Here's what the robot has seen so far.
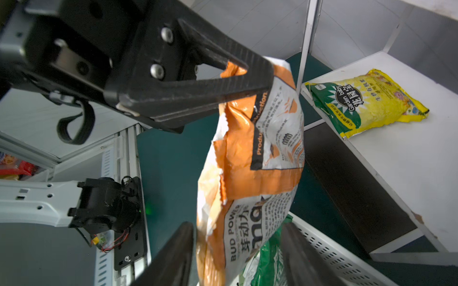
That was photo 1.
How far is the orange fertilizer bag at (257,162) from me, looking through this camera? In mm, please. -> 90
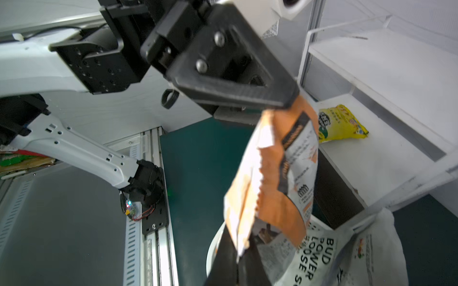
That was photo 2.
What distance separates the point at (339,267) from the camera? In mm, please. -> 260
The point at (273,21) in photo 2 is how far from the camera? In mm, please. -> 108
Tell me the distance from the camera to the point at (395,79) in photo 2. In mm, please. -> 250
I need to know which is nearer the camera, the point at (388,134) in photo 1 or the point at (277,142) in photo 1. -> point at (277,142) in photo 1
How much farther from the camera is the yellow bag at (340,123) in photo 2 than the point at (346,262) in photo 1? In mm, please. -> 129
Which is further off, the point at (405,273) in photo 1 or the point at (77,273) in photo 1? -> point at (77,273) in photo 1
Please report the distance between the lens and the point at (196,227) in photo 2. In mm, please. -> 476
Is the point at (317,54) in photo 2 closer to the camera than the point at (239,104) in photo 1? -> no
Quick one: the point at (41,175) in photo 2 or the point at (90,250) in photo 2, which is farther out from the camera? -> point at (41,175) in photo 2
